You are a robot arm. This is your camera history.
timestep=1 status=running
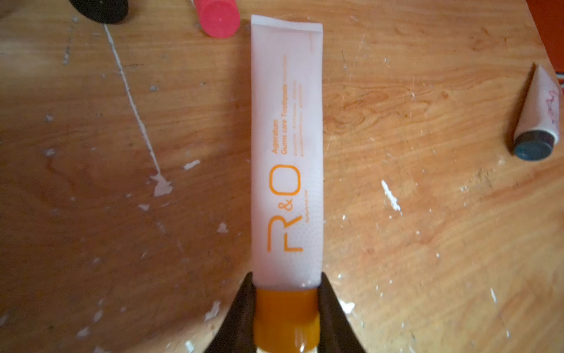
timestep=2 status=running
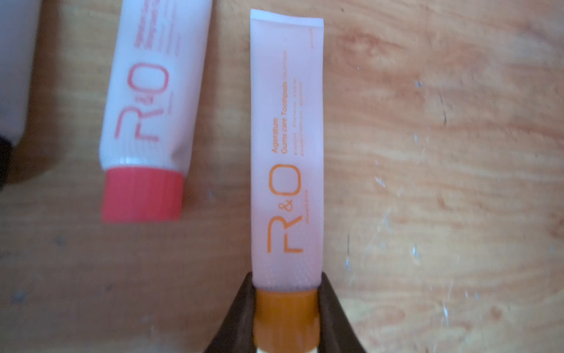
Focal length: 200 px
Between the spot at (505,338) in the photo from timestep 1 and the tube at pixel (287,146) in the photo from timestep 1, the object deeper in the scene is the spot at (505,338) in the photo from timestep 1.
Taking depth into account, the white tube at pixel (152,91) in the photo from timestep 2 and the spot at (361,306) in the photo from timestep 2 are 15.4 cm apart.
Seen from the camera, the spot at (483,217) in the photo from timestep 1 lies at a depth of 20.2 cm.
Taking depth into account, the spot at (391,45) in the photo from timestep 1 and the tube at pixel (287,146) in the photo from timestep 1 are 19.2 cm apart.
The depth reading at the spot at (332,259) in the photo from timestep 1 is 14.5 cm.
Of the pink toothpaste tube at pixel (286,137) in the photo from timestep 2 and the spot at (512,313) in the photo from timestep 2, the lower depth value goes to the pink toothpaste tube at pixel (286,137) in the photo from timestep 2.
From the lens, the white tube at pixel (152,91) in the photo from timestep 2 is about 8.6 cm away.
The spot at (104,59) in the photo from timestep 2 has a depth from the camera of 10.3 cm.
